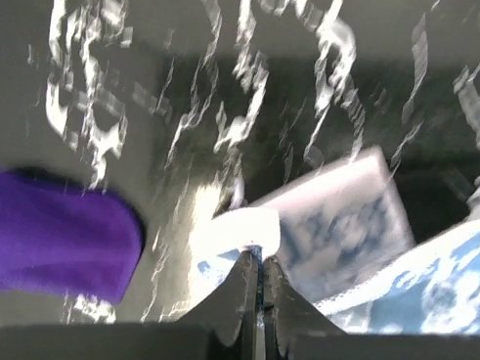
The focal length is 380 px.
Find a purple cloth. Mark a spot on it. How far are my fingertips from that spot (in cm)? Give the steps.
Where the fingertips would meet: at (262, 261), depth: about 14.9 cm
Purple cloth: at (38, 237), depth: about 21.8 cm
Forward = object depth - fingertip depth = 21.8 - 14.9 = 6.9 cm
Right of the fingertips: about -13.0 cm
Down from the fingertips: about -0.5 cm
Straight-line distance = sqrt(forward^2 + right^2 + down^2) = sqrt(6.9^2 + (-13.0)^2 + (-0.5)^2) = 14.7 cm
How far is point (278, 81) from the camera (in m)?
0.23
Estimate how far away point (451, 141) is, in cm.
22.9
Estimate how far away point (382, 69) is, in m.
0.22
